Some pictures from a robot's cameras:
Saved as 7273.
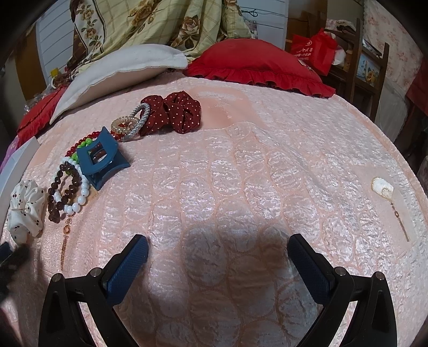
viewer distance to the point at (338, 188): 13.6 cm
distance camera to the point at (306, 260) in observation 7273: 7.8 cm
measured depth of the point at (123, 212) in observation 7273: 12.5 cm
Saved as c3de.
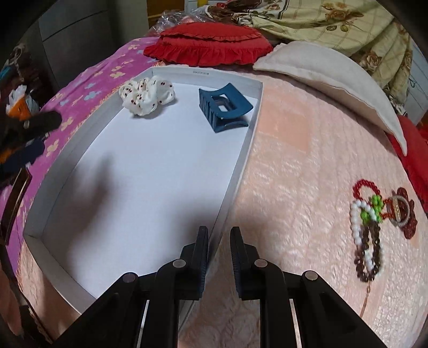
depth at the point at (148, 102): 16.9 cm
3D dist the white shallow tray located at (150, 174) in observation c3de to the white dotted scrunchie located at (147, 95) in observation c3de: 10.3 cm
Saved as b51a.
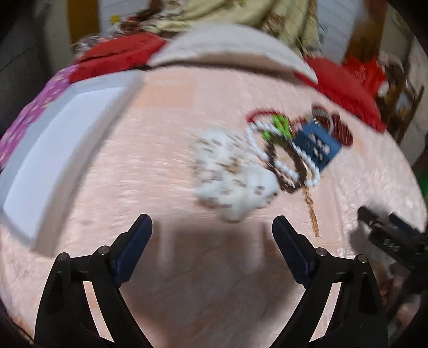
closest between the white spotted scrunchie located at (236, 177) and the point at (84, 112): The white spotted scrunchie located at (236, 177)
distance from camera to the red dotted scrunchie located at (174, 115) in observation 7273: 17.6 cm
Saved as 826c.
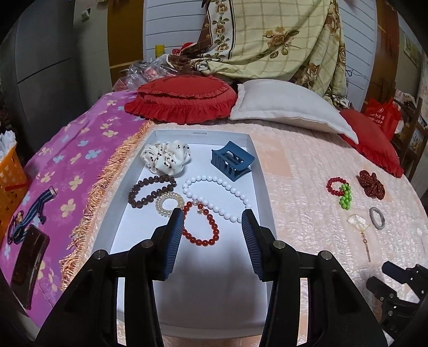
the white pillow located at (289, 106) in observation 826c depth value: 39.7 cm
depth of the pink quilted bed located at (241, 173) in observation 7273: 14.8 cm
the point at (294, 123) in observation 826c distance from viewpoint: 41.7 cm
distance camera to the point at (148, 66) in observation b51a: 34.0 cm
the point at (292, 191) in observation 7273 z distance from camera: 13.5 cm
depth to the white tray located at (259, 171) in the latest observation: 25.9 cm
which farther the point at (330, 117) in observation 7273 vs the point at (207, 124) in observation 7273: The point at (330, 117) in observation 7273
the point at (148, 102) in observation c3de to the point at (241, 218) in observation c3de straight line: 17.1 cm
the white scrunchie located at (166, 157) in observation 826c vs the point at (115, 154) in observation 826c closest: The white scrunchie located at (166, 157) in observation 826c
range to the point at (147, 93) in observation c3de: 16.7 cm
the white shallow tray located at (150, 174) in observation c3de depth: 15.7 cm
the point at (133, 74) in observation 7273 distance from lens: 26.3 cm
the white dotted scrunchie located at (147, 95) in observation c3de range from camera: 16.7 cm
